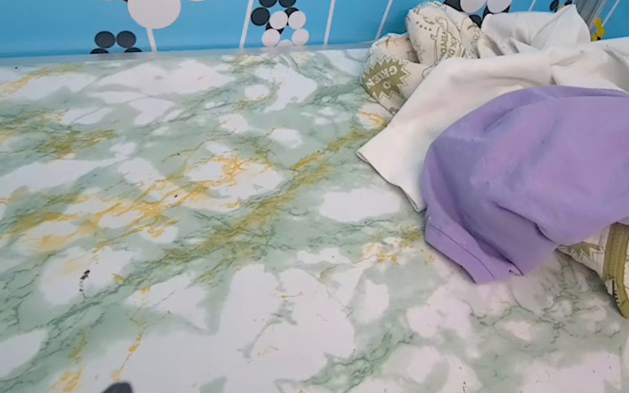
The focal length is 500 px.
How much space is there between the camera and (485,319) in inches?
16.65

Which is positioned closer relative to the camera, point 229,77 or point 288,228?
point 288,228

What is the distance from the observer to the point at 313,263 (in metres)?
0.43

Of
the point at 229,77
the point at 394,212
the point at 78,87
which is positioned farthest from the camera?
the point at 229,77

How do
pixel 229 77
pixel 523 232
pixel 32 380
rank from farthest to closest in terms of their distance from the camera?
pixel 229 77
pixel 523 232
pixel 32 380

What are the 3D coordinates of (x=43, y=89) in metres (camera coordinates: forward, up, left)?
(0.518, 0.102, 0.264)

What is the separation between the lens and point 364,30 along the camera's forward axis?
711 millimetres

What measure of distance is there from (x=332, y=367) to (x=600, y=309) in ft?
0.85

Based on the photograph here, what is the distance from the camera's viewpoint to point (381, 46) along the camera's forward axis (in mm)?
623

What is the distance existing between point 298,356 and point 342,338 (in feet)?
0.12

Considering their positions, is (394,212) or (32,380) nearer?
(32,380)

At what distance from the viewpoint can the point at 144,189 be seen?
459mm

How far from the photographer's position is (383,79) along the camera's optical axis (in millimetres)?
578

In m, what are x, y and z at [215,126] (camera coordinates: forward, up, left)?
(0.525, 0.071, 0.098)

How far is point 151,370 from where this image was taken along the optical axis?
360 mm

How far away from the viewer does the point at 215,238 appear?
437 mm

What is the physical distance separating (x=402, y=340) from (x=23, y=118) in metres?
0.39

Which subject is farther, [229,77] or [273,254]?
[229,77]

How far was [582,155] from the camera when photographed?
407 mm

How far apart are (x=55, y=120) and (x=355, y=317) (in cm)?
32.7

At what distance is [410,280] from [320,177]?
0.432 feet

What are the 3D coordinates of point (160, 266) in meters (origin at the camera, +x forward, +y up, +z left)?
(0.411, -0.047, 0.115)

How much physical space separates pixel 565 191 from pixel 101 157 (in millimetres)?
408
